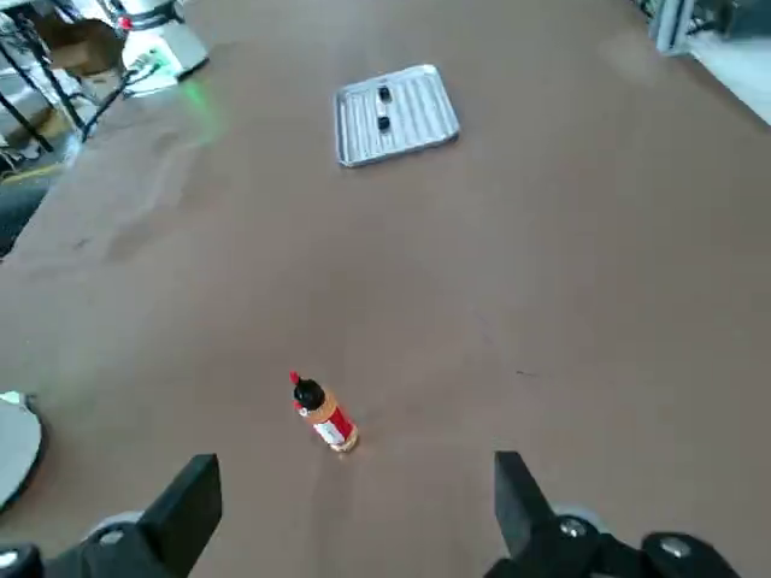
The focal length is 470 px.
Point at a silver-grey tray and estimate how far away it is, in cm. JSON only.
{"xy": [407, 96], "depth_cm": 83.1}
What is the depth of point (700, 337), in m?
0.44
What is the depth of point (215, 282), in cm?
65.5
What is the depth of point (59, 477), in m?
0.51
